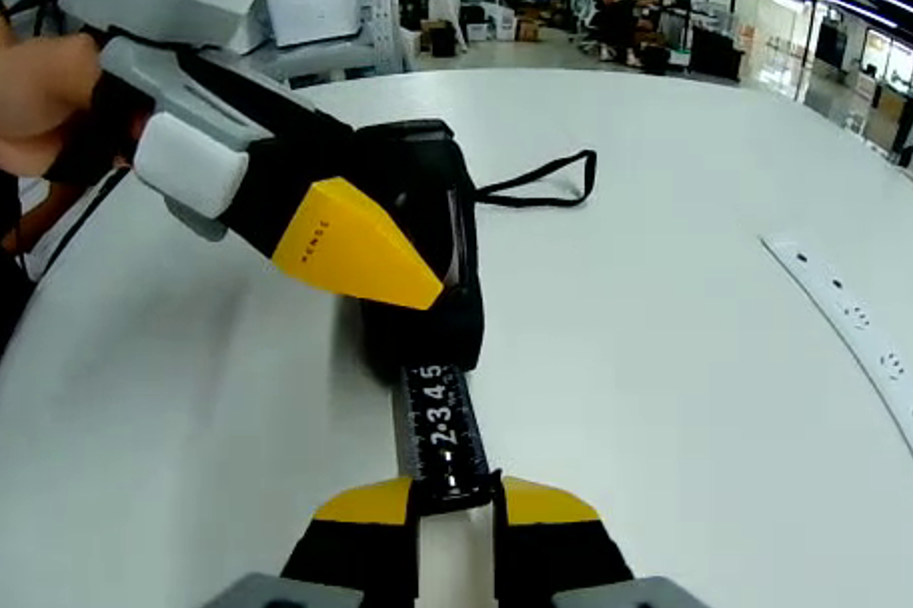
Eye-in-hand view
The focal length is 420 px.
0.06 metres of clearance, enough for the black tape measure seen at [445, 461]? (yes/no)
yes
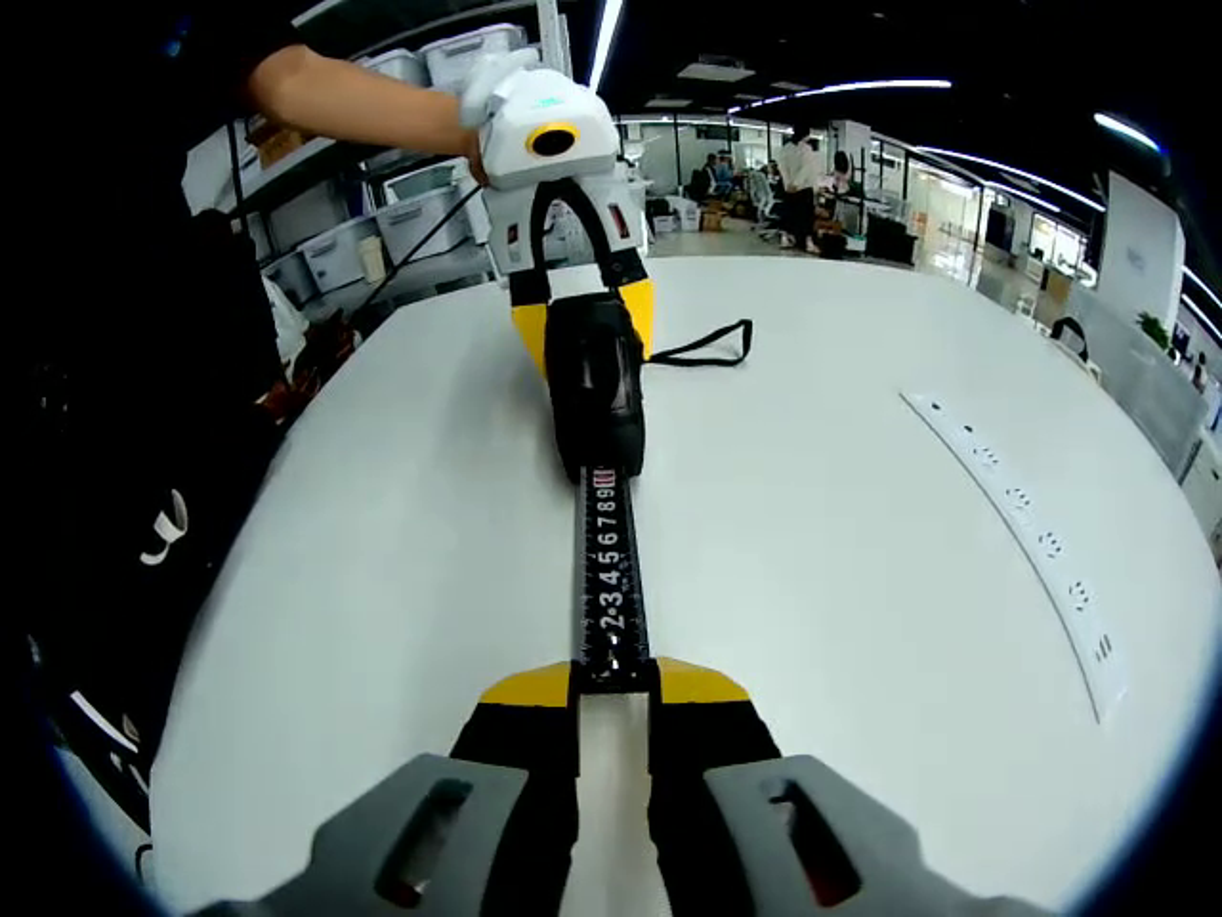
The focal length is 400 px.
0.01 metres of clearance, enough for the black numbered blade seen at [613, 635]? (yes/no)
no
